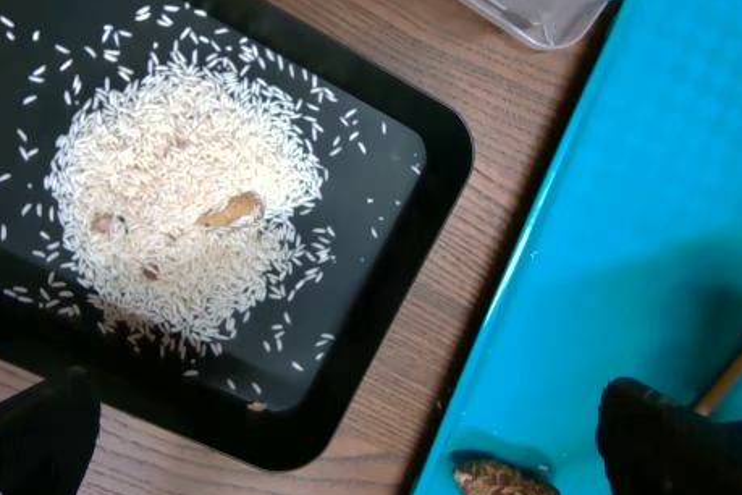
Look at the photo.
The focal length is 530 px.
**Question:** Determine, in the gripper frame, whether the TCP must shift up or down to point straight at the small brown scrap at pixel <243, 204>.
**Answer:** down

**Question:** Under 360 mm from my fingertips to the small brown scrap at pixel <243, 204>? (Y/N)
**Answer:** Y

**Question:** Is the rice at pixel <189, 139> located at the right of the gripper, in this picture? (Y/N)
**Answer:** N

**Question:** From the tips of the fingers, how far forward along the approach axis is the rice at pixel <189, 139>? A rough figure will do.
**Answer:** 173 mm

